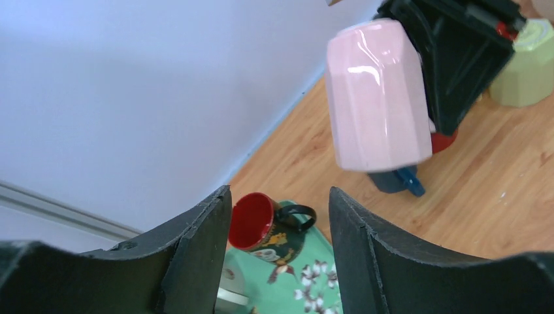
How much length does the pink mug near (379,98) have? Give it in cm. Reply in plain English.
Around 11.4 cm, longest side.
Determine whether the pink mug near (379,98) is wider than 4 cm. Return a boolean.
true
